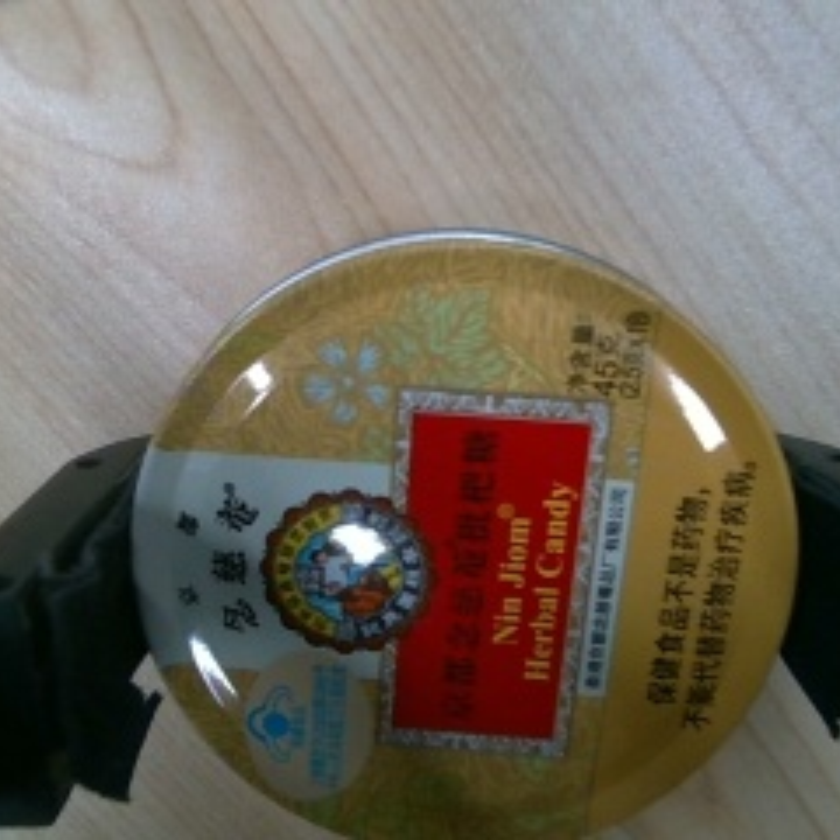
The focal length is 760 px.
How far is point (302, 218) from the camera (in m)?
0.09
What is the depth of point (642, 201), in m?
0.09
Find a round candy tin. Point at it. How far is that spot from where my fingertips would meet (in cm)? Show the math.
Where the fingertips would meet: at (447, 464), depth ≈ 11.2 cm
Round candy tin: at (467, 516), depth ≈ 6.8 cm
Ahead = object depth − fingertip depth = 6.8 − 11.2 = -4.4 cm
Right of the fingertips ≈ -0.2 cm
Down from the fingertips ≈ 0.2 cm
Distance = √(ahead² + right² + down²) = √((-4.4)² + (-0.2)² + 0.2²) = 4.4 cm
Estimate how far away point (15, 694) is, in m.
0.06
